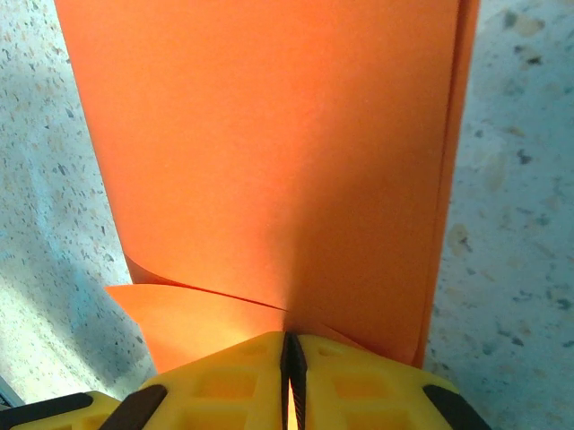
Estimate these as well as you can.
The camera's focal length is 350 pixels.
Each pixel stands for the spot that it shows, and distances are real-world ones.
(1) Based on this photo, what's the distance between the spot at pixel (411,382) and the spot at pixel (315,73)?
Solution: 5.8 cm
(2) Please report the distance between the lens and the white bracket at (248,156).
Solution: not found
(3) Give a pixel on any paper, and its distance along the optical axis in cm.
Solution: (269,134), 7.4 cm
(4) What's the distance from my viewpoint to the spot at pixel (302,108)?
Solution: 6.7 cm
